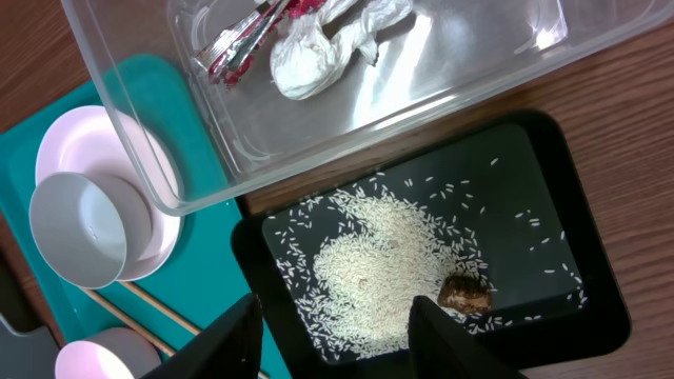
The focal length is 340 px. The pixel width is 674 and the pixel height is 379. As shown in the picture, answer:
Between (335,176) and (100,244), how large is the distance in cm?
28.5

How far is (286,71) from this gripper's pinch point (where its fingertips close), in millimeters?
206

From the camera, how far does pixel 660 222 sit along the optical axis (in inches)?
9.86

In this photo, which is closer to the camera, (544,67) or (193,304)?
(544,67)

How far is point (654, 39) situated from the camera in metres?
0.232

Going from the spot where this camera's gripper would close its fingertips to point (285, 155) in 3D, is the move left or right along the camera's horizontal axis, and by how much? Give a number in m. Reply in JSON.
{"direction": "left", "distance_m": 0.044}

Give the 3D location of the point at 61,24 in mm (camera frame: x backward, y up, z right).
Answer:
(-356, 172, -287)

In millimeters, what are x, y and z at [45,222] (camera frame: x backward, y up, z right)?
(-352, -36, -300)

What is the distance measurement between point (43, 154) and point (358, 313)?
37.4 centimetres

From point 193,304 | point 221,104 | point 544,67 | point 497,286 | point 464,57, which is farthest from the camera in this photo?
point 193,304

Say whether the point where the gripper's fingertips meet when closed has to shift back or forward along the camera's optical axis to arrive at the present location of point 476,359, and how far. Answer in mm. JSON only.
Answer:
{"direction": "back", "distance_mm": 35}

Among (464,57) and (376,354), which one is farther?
(376,354)

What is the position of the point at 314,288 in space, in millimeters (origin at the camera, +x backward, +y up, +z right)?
(-333, -98, -19)

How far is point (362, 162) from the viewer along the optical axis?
300mm

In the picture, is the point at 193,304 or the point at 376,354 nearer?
the point at 376,354

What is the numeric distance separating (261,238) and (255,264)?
2.6 centimetres

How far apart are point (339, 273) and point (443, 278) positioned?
94mm

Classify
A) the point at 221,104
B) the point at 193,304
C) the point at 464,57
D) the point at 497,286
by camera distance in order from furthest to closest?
1. the point at 193,304
2. the point at 221,104
3. the point at 497,286
4. the point at 464,57

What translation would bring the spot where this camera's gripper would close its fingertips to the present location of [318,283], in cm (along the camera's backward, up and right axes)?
(-23.6, -5.8, -1.5)

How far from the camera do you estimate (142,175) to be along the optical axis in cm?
23.5

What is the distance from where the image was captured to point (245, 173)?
1.059 ft

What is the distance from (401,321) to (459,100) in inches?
8.51

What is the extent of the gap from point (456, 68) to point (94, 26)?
26.4cm

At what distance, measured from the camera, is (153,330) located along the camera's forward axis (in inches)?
15.79

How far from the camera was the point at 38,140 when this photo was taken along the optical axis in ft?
1.280

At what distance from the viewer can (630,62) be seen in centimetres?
23.7

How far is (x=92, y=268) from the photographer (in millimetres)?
361
